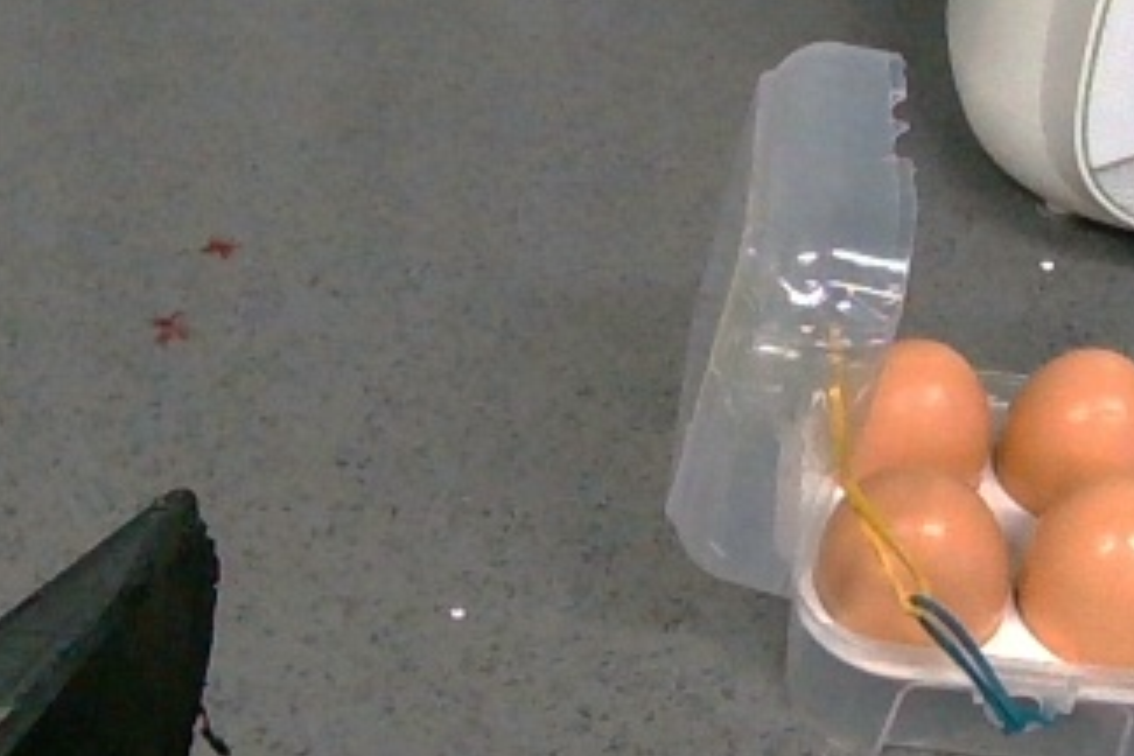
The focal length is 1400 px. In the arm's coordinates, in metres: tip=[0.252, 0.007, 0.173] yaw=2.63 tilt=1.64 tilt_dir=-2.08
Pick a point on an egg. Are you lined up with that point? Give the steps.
Egg: at (1114, 589)
Where the gripper would land if lowered straight down: below the image
Error right in the image ≈ 0.089 m
Error up in the image ≈ 0.145 m
Image right, in the arm's axes = (cos(yaw), sin(yaw)) = (cos(2.63), sin(2.63)) = (-0.872, 0.490)
Image up, in the arm's axes = (-sin(yaw), cos(yaw)) = (-0.490, -0.872)
Move = error right × image right + error up × image up = 0.089 × (-0.872, 0.490) + 0.145 × (-0.490, -0.872) = (-0.149, -0.083) m
Target = tip + move = (0.252, 0.007) + (-0.149, -0.083) = (0.103, -0.076) m
Length of the move = √((-0.149)² + (-0.083)²) = 0.171 m
Lined up (within 0.02 m)? 0.171 ≥ 0.02, so no
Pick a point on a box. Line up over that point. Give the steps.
Box: at (803, 299)
Where the gripper would land if lowered straight down: below the image
Error right in the image ≈ 0.018 m
Error up in the image ≈ 0.137 m
Image right, in the arm's axes = (cos(yaw), sin(yaw)) = (cos(2.63), sin(2.63)) = (-0.872, 0.490)
Image up, in the arm's axes = (-sin(yaw), cos(yaw)) = (-0.490, -0.872)
Move = error right × image right + error up × image up = 0.018 × (-0.872, 0.490) + 0.137 × (-0.490, -0.872) = (-0.083, -0.111) m
Target = tip + move = (0.252, 0.007) + (-0.083, -0.111) = (0.169, -0.104) m
Length of the move = √((-0.083)² + (-0.111)²) = 0.139 m
Lined up already (within 0.02 m)? 0.139 ≥ 0.02, so no
